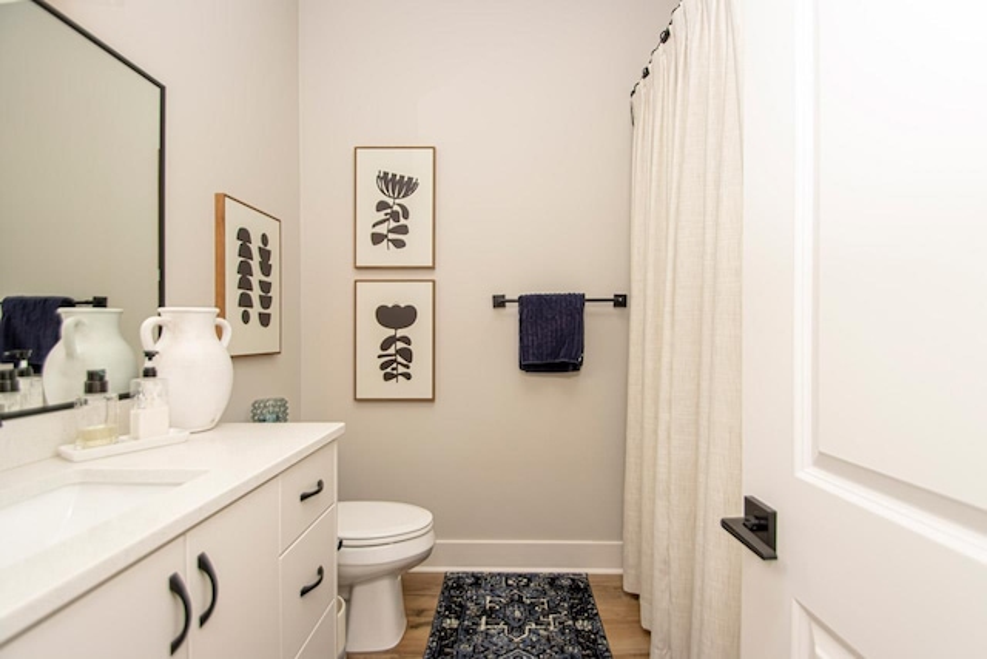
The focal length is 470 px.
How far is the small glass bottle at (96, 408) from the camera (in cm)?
104.2
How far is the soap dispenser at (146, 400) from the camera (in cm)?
110.5
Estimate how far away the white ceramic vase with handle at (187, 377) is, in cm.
121.7
